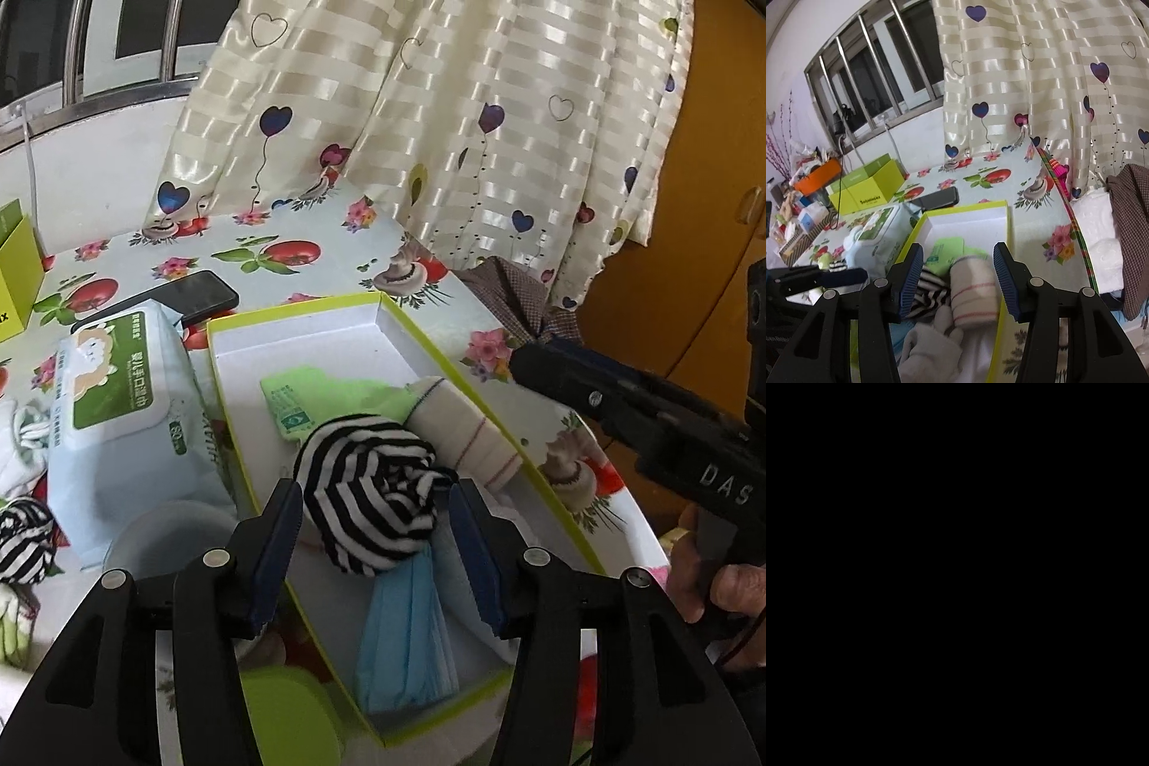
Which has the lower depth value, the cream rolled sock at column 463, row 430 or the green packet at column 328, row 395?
The cream rolled sock

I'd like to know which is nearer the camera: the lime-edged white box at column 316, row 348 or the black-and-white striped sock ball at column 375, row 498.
The black-and-white striped sock ball

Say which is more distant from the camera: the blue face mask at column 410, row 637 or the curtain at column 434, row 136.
The curtain

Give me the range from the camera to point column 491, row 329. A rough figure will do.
Approximately 31 centimeters

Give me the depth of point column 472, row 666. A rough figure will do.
Approximately 14 centimeters

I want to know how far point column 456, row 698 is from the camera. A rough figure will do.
Approximately 12 centimeters

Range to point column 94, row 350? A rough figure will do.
Approximately 16 centimeters

